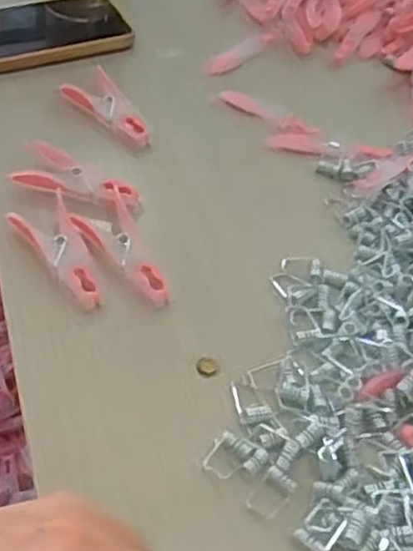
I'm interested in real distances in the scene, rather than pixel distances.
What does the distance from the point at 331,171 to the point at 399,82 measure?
136 mm

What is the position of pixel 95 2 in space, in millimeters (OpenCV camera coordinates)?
(-94, -231, 552)

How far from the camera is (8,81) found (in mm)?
472

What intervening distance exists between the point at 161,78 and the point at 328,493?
1.059 ft

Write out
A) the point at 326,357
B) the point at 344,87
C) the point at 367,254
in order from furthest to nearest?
the point at 344,87, the point at 367,254, the point at 326,357

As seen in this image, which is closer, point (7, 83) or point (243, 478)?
point (243, 478)

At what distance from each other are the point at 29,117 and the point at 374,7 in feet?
0.992

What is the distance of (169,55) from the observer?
525 millimetres

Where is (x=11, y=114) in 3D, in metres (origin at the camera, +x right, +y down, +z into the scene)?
(-0.140, -0.115, 0.462)

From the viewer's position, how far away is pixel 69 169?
404 millimetres

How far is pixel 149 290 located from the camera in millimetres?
364

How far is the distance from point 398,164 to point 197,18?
0.726ft

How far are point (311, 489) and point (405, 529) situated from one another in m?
0.039

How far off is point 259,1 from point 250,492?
41.7 centimetres

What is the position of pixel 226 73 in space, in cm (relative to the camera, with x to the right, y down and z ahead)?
(1.4, -15.4, 51.2)

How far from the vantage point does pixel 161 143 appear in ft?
1.471

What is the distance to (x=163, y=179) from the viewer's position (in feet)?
1.403

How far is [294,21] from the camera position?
0.549 m

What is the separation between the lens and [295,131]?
47.5cm

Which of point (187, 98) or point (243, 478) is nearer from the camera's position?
point (243, 478)

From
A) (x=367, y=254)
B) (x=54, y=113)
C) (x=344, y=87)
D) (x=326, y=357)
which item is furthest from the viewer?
(x=344, y=87)

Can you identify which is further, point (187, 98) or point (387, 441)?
point (187, 98)

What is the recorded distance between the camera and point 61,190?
1.281 ft
